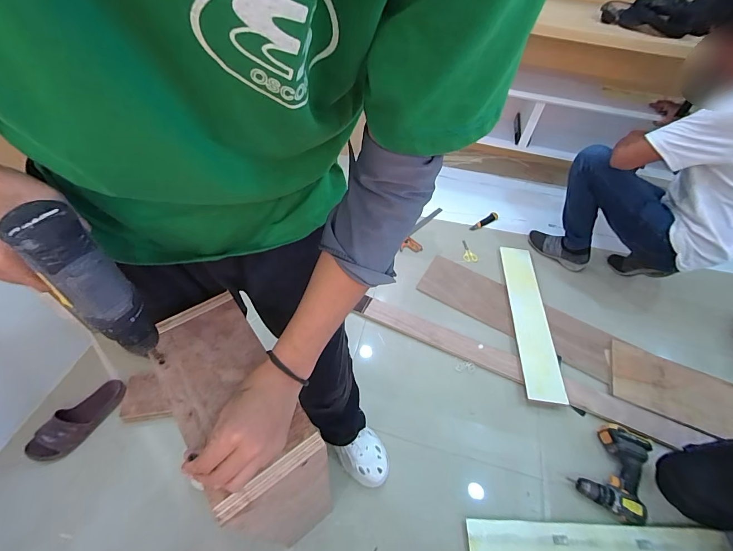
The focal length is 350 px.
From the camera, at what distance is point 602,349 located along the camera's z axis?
3.879ft

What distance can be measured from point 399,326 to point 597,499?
707 millimetres

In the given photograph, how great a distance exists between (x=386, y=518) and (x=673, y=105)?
1792mm

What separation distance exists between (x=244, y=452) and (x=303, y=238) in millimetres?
239

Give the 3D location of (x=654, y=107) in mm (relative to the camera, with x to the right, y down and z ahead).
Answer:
(1200, -700, 1448)

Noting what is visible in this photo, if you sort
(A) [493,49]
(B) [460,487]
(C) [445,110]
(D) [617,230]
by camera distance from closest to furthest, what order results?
(A) [493,49] < (C) [445,110] < (B) [460,487] < (D) [617,230]

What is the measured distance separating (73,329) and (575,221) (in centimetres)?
181.5

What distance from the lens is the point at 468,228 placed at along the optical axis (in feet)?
5.301

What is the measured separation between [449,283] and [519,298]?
26.2cm

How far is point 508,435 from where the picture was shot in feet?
3.380

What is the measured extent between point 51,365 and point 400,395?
107.2cm

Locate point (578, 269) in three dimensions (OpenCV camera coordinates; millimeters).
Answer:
(893, -25, 1463)

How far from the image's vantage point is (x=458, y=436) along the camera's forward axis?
3.410ft

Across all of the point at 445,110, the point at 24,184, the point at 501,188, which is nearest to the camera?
the point at 445,110

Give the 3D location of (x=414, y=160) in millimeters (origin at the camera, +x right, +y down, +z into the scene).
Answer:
(37, -89, 269)

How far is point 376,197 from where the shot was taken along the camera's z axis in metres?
0.305

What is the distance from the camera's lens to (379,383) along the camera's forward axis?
114.0 centimetres

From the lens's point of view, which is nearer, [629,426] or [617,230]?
[629,426]

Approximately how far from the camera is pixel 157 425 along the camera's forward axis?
1.049 metres

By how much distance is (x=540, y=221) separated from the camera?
159.7 cm

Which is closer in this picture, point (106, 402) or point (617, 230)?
point (106, 402)

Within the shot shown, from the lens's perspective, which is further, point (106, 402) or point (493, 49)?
point (106, 402)

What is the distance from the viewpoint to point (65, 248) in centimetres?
26.1
